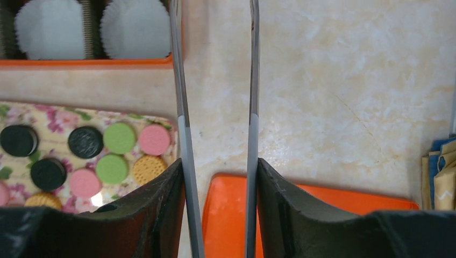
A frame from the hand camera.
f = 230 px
[request] If horizontal pixel positions are counted from the image's left edge, is the pink cookie located at [154, 140]'s value larger or smaller than the gripper's?
[reply] smaller
[request] Panning which way, right or left, would be sensible if you want the pink cookie located at [154, 140] centred in the shot?
[reply] left
